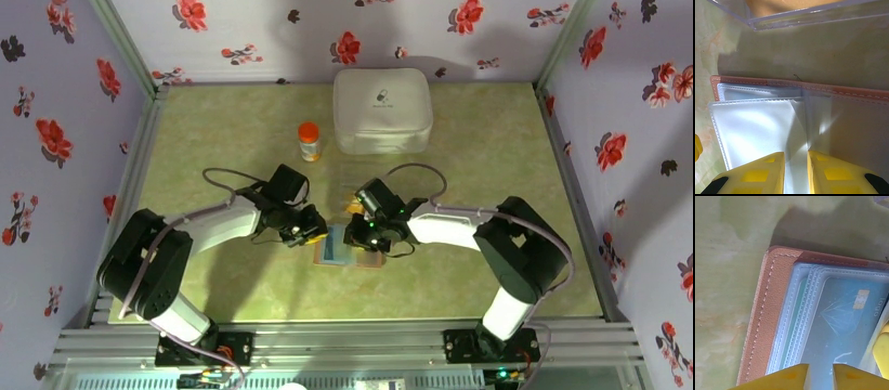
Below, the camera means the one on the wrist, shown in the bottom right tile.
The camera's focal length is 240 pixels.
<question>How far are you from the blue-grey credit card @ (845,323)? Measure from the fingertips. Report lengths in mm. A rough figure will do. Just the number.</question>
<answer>33</answer>
